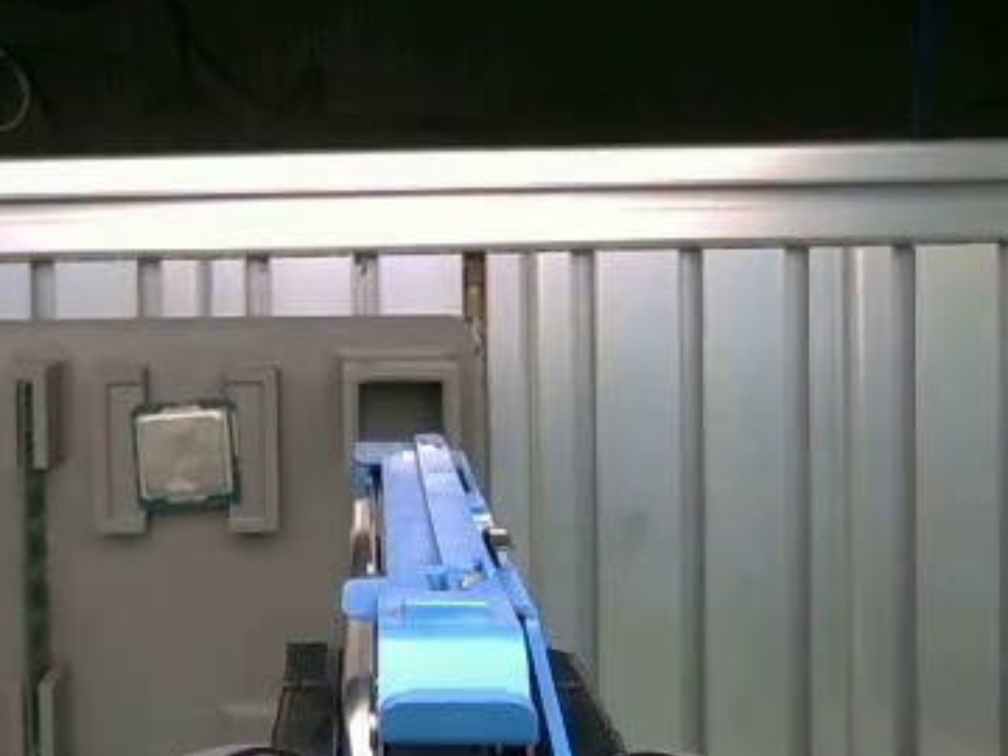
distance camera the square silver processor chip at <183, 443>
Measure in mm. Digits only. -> 390
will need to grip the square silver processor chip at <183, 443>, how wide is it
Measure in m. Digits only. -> 0.036
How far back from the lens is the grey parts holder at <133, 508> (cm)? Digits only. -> 39.3
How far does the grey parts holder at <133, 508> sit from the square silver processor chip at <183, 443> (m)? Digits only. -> 0.030
